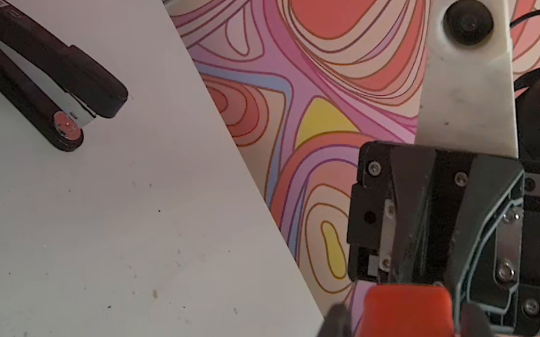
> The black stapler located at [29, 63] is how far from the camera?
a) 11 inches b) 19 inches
b
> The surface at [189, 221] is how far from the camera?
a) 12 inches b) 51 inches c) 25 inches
c
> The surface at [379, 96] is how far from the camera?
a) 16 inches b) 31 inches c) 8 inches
b
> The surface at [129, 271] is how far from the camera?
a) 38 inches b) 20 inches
b
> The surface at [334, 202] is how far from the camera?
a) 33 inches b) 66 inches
a
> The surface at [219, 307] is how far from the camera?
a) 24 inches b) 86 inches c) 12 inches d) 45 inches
a
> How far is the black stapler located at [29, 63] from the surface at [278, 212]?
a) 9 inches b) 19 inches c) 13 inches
b
